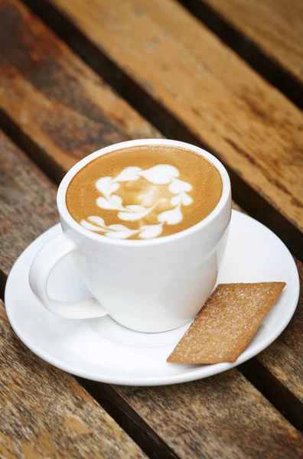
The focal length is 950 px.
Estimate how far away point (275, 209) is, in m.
0.591
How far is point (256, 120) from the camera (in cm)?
65.1
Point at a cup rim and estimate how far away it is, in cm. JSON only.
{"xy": [142, 143], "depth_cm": 53.7}
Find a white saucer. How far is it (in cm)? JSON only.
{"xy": [134, 346], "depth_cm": 49.5}
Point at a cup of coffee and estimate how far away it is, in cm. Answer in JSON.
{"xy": [141, 234], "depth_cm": 47.6}
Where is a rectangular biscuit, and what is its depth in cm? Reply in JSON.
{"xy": [226, 322], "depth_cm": 48.4}
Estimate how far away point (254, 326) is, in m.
0.474
